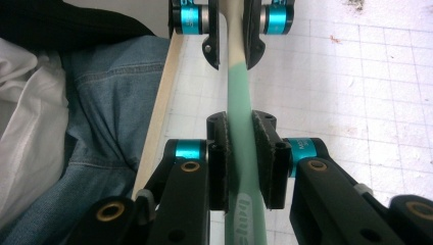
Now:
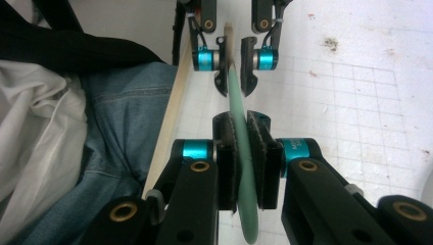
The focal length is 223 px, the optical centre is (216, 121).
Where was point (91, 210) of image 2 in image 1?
[79, 206]
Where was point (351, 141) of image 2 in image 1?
[384, 120]
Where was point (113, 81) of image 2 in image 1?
[98, 58]
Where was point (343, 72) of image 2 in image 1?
[372, 37]
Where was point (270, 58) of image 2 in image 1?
moved
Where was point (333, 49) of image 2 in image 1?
[359, 8]
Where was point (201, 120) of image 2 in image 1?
[200, 99]
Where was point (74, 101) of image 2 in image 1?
[48, 82]
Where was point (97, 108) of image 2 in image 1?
[81, 90]
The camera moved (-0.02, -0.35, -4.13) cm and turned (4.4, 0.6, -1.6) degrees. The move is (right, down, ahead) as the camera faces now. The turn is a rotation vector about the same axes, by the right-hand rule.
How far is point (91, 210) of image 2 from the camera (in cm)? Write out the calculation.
Match in image 1: (79, 206)
Lens distortion: small
Without the rotation = (79, 206) rotated by (-4.4, -0.6, 1.6) degrees = (69, 223)
Parallax in x = 69 - 91 = -22 px
Pixels from centre = 69 - 216 = -147 px
Depth = (focal length × move right - pixels from centre × move ahead) / parallax = (223 × (-0.02) - (-147) × (-4.13)) / (-22) = (-4.46 - 607.11) / (-22) = -611.57 / (-22) = 27.8 cm
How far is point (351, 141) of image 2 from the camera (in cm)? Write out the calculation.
Match in image 1: (384, 120)
Lens distortion: small
Without the rotation = (384, 120) rotated by (-4.4, -0.6, 1.6) degrees = (381, 142)
Parallax in x = 381 - 351 = 30 px
Pixels from centre = 381 - 216 = 165 px
Depth = (focal length × move right - pixels from centre × move ahead) / parallax = (223 × (-0.02) - 165 × (-4.13)) / 30 = (-4.46 - (-681.45)) / 30 = 676.99 / 30 = 22.6 cm
